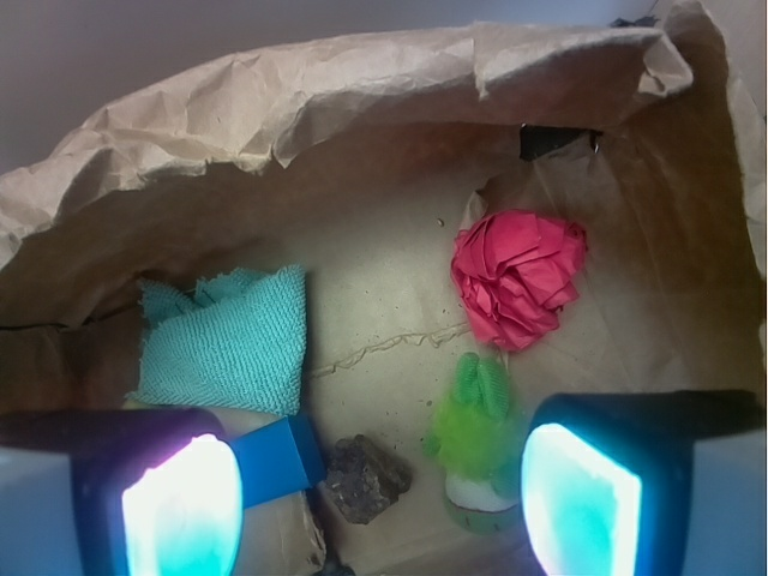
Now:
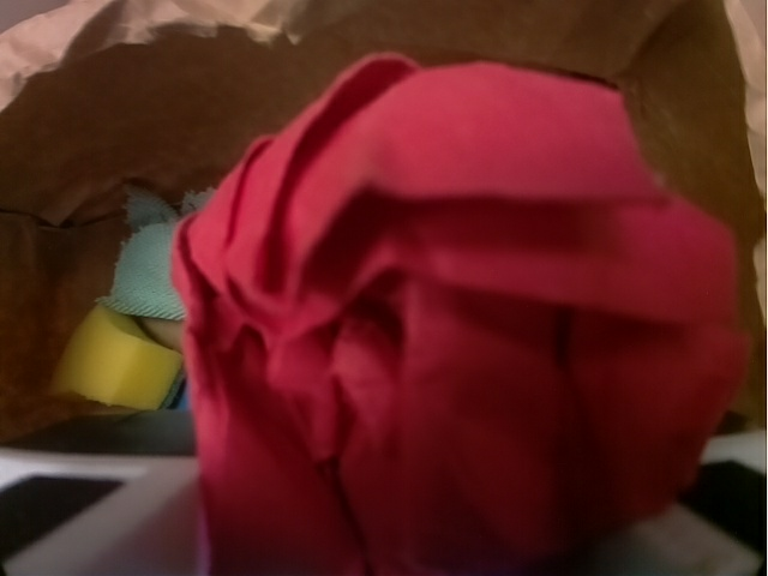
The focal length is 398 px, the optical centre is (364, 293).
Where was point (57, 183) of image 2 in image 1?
[71, 291]
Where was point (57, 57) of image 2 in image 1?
[51, 215]
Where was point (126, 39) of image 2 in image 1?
[119, 186]
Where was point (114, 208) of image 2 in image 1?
[129, 299]
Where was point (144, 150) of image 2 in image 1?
[151, 246]
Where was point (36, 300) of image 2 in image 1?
[68, 401]
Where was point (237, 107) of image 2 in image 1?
[234, 195]
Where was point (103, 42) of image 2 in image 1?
[97, 192]
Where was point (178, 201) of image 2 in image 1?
[190, 288]
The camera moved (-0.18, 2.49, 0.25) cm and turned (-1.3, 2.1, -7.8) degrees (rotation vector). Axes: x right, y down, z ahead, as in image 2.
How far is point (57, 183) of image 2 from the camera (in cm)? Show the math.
Same point in image 1: (71, 291)
Lens distortion: too large to triangulate
Depth ≈ 16.1 cm
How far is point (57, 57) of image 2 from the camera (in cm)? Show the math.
Same point in image 1: (51, 215)
Lens distortion: too large to triangulate
Depth ≈ 8.8 cm
